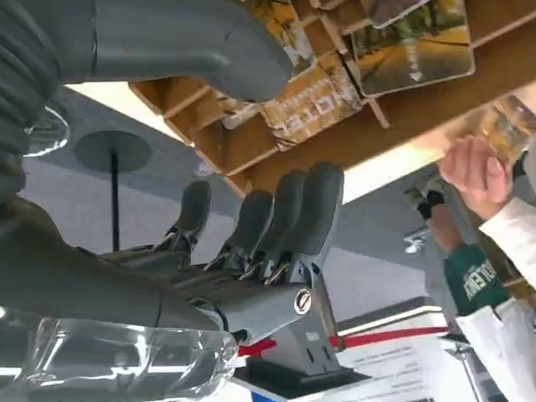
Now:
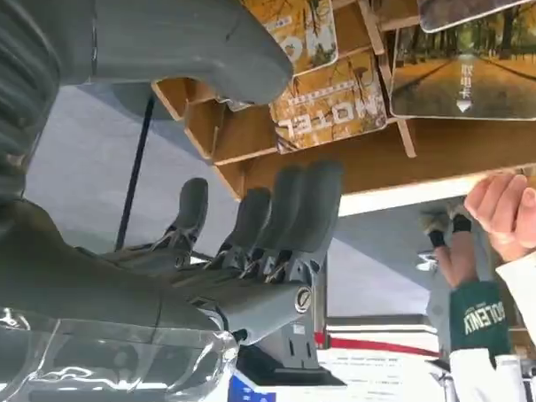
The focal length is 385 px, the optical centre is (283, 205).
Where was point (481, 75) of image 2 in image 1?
[422, 51]
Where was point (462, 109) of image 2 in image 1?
[416, 79]
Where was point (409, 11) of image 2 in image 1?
[360, 16]
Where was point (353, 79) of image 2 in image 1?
[326, 77]
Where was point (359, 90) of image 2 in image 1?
[333, 85]
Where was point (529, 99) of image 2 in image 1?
[461, 60]
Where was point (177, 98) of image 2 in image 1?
[184, 127]
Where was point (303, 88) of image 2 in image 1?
[288, 94]
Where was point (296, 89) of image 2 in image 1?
[283, 97]
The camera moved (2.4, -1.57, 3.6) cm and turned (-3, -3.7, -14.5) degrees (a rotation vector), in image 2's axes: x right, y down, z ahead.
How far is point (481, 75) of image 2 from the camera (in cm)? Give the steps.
Same point in image 1: (422, 51)
Lens distortion: small
With the camera's turn undone = (422, 51) rotated by (3, 3.7, 14.5) degrees = (493, 68)
Disparity in x = 493 - 481 = 12 px
Pixels from centre = 493 - 283 = 210 px
Depth = (focal length * move right - pixels from centre * move ahead) / disparity = (385 * 2.4 - 210 * 3.6) / 12 = (924 - 756) / 12 = 168 / 12 = 14.0 cm
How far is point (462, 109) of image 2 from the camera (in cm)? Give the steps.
Same point in image 1: (416, 79)
Lens distortion: small
With the camera's turn undone = (416, 79) rotated by (3, 3.7, 14.5) degrees = (478, 95)
Disparity in x = 478 - 462 = 16 px
Pixels from centre = 478 - 283 = 195 px
Depth = (focal length * move right - pixels from centre * move ahead) / disparity = (385 * 2.4 - 195 * 3.6) / 16 = (924 - 702) / 16 = 222 / 16 = 13.9 cm
